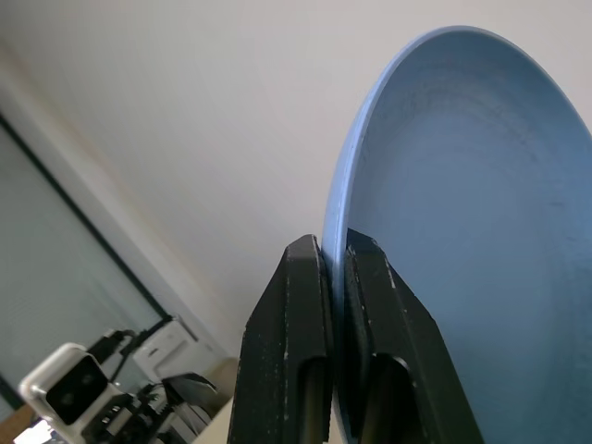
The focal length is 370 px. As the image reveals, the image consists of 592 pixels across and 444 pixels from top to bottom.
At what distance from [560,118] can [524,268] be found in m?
0.075

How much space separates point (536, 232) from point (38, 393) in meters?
0.328

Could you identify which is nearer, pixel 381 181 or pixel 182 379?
pixel 381 181

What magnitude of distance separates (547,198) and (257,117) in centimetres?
70.9

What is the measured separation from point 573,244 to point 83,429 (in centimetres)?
34.7

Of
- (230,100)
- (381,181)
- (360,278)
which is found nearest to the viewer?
(360,278)

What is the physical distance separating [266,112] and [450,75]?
2.285 ft

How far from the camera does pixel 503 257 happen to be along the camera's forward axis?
0.540 feet

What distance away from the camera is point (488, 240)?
160 millimetres

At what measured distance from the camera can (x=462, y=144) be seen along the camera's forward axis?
0.156m

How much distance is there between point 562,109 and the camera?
17.3 centimetres

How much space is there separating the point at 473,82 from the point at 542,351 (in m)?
0.124

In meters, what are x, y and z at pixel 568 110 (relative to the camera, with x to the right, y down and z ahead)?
(0.131, -0.054, 0.173)

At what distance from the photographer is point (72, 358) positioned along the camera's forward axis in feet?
0.902

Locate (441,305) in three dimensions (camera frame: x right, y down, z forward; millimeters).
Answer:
(57, 32, 140)

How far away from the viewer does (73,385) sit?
272mm

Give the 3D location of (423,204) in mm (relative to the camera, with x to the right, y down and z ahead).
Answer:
(49, -7, 138)

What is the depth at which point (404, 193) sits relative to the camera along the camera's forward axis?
0.132 meters

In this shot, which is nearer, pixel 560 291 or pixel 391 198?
pixel 391 198

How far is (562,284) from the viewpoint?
18.0 centimetres

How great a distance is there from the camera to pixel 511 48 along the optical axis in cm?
14.6

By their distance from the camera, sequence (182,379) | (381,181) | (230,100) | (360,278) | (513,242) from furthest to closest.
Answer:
(230,100)
(182,379)
(513,242)
(381,181)
(360,278)

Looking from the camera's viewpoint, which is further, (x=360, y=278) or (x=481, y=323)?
(x=481, y=323)
